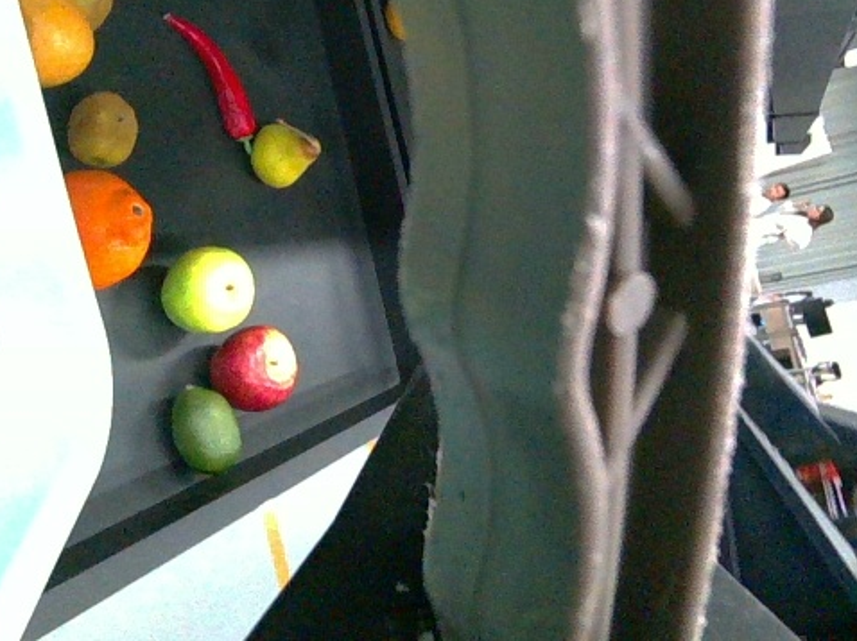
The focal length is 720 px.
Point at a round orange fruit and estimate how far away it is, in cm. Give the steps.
Location: (113, 215)
Opposite edges: (100, 171), (129, 274)
Span in the image = sqrt((129 - 100)^2 + (274 - 171)^2) = 107 px
Actual span ≈ 8.3 cm
Depth = focal length * actual span / span in the image = 720 * 8.3 / 107 = 55.9 cm
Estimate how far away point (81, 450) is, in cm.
20.6
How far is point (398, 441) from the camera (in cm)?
7.9
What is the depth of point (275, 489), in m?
0.07
